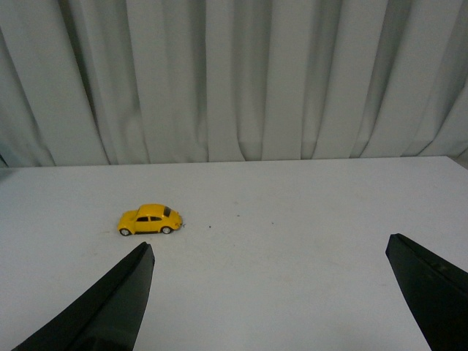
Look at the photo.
Question: How deep is the toy at (153, 217) relative to the fingertips, in the gripper's pointing direction in m? Digits only.
Answer: 0.279

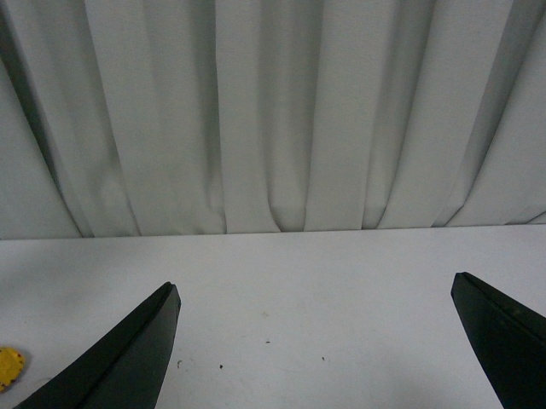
Question: How deep is the yellow beetle toy relative to the fingertips, in the gripper's pointing direction in m? Digits only.
Answer: 0.146

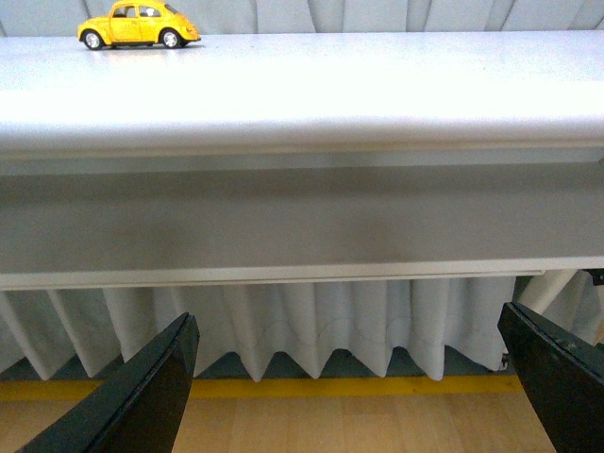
Question: How deep is the toy at (128, 30) relative to the fingertips, in the gripper's pointing direction in m? Digits only.
Answer: 0.386

